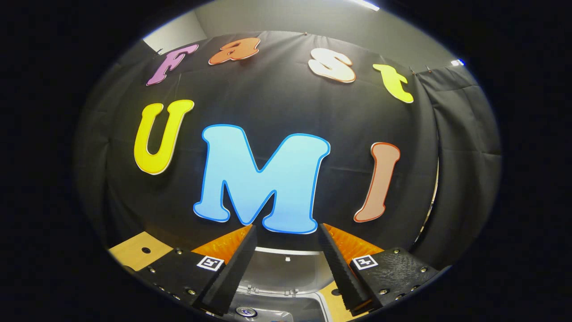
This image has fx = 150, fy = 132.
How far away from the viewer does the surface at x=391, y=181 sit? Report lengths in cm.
37.9 centimetres
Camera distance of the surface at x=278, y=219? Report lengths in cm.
33.0 centimetres
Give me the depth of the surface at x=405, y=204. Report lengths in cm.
39.0 centimetres
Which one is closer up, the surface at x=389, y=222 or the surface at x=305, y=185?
The surface at x=305, y=185
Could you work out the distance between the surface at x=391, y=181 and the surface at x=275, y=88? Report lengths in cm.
49.6 centimetres
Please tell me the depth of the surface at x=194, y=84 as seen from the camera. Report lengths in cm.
34.1 centimetres
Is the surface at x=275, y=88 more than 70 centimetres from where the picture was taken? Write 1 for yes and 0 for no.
0
